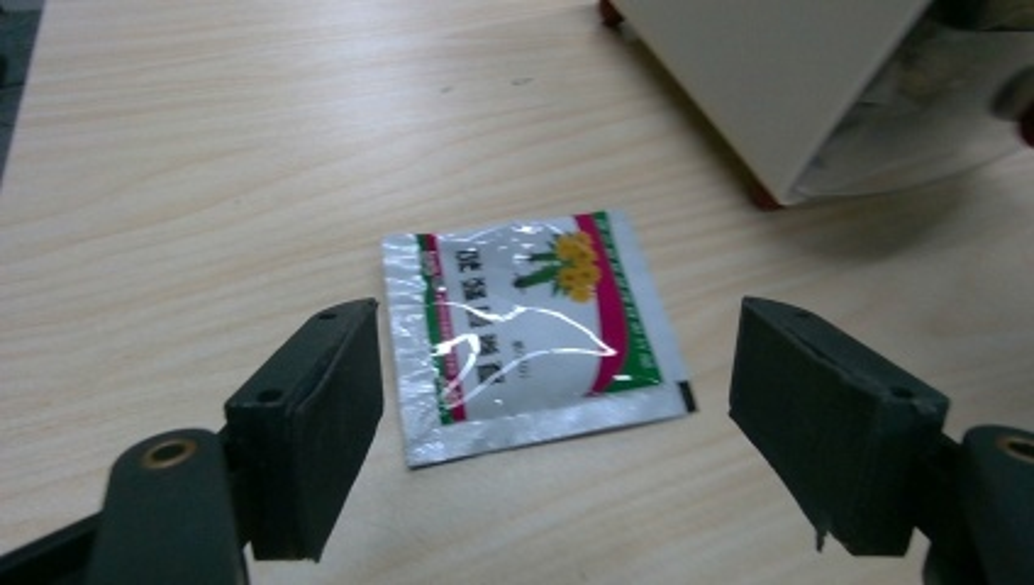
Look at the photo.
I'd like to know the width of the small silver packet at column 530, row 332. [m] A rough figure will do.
Looks like 0.08 meters.
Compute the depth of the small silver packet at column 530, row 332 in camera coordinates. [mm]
The small silver packet at column 530, row 332 sits about 155 millimeters away.
